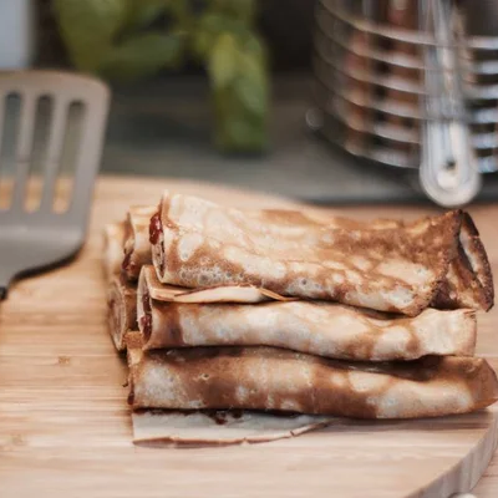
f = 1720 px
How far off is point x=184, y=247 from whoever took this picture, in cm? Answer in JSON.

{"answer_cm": 68.7}

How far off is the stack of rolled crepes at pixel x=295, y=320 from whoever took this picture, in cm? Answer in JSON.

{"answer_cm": 67.9}

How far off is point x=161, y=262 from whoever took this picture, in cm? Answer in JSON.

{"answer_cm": 69.1}

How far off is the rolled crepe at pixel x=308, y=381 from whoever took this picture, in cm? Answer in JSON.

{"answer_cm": 67.4}

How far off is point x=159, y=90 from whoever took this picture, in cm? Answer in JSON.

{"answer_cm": 108.8}

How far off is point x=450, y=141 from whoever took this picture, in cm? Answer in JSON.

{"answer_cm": 87.7}

